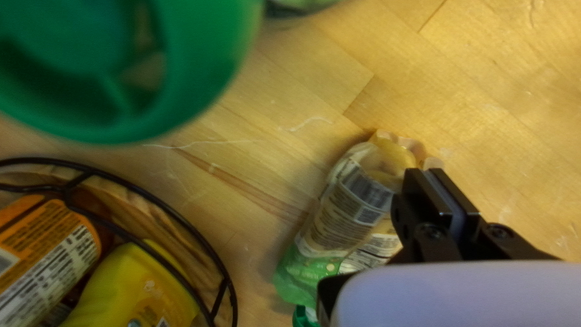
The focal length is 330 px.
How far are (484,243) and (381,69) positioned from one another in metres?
0.105

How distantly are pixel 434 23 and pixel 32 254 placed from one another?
8.94 inches

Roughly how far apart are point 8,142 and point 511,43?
1.022 ft

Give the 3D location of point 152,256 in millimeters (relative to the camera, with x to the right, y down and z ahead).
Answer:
(-84, 57, 202)

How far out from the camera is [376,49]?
6.95 inches

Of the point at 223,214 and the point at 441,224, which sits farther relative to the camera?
the point at 223,214

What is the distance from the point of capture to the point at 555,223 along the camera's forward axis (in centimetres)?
20.9

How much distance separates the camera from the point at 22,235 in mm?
160

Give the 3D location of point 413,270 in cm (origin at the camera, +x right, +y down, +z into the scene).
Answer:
(3.0, 2.6, 8.0)

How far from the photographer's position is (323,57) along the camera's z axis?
0.593 ft

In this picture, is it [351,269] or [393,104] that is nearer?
[393,104]

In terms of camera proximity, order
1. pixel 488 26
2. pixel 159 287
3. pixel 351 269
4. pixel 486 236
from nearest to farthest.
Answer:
pixel 486 236 < pixel 488 26 < pixel 159 287 < pixel 351 269

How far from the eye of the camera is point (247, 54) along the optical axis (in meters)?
0.184

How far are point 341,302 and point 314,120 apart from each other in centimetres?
13.4

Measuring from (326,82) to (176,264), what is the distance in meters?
0.147

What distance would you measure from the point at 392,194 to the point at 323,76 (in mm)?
74

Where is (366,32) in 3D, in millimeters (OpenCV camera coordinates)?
(39, -68, 173)

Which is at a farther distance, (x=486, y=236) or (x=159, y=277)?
(x=159, y=277)

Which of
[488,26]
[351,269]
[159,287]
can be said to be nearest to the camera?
[488,26]

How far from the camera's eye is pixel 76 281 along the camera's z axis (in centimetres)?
18.2

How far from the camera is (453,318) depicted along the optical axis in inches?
2.67

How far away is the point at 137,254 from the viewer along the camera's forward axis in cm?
20.0

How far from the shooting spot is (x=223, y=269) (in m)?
0.232
